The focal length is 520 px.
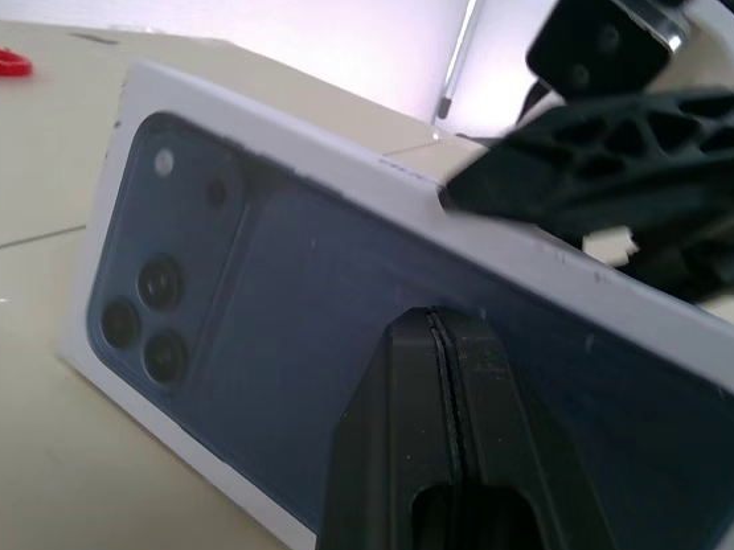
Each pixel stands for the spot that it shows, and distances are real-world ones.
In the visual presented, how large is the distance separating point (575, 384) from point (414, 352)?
0.041 meters

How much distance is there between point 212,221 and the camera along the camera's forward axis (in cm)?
13.2

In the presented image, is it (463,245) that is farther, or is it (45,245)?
(45,245)

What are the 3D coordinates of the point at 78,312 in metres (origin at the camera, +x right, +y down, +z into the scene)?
(-0.085, 0.011, 0.156)

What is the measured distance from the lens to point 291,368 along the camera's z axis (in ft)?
0.410

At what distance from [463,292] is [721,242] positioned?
0.218 feet

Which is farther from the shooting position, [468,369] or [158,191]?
[158,191]

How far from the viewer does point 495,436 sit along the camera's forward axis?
61mm

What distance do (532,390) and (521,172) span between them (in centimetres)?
5.1

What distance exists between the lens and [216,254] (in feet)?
0.439

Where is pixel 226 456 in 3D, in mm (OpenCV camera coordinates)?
(-36, 47, 135)

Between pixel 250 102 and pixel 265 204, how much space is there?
0.026 m

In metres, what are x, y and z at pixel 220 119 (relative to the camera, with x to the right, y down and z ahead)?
(-0.035, -0.038, 0.128)

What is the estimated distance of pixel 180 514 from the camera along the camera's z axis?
0.128 metres

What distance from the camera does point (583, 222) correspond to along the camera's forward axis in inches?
4.09

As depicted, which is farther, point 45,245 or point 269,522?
point 45,245

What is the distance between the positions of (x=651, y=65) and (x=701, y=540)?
0.108m

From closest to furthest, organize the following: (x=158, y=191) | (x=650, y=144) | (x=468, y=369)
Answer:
(x=468, y=369) < (x=650, y=144) < (x=158, y=191)

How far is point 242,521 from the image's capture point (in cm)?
13.0

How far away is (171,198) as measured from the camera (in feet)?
0.458

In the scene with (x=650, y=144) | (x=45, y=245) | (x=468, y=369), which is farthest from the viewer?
(x=45, y=245)

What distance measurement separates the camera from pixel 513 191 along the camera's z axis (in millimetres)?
103
